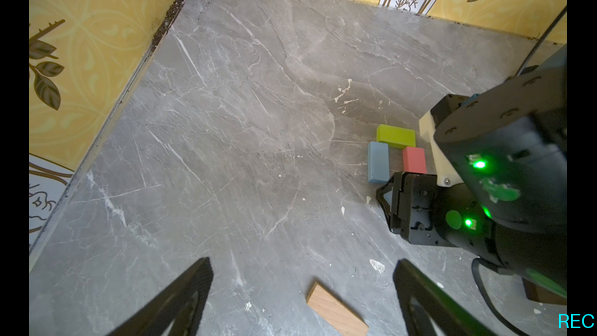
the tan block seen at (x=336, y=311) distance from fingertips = 18.1 centimetres.
